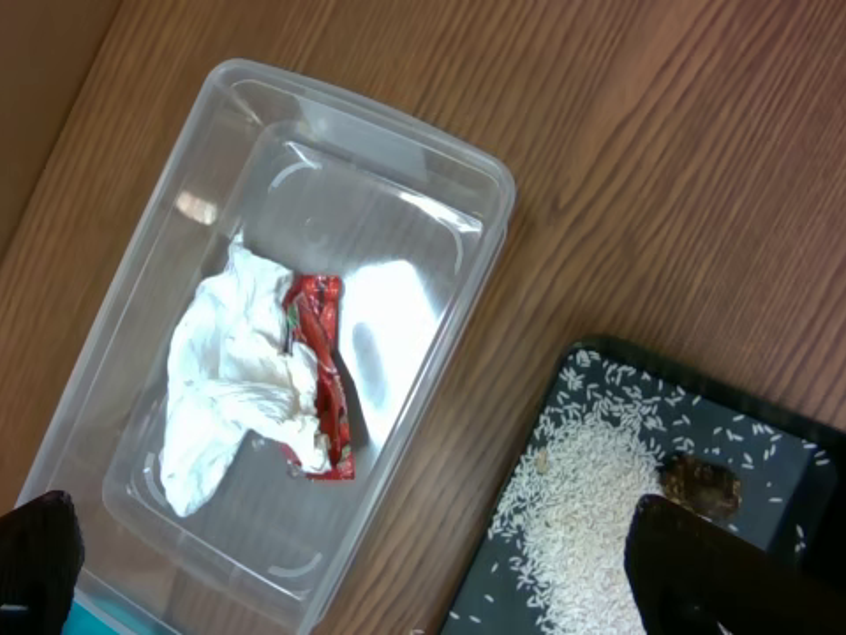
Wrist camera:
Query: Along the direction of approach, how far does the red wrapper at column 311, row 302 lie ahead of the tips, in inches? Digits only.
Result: 11.2
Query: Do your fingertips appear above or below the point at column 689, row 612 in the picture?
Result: above
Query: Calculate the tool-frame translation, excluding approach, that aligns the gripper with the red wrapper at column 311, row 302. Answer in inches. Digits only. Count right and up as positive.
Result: [-1.1, -3.2]
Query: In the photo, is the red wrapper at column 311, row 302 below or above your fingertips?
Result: above
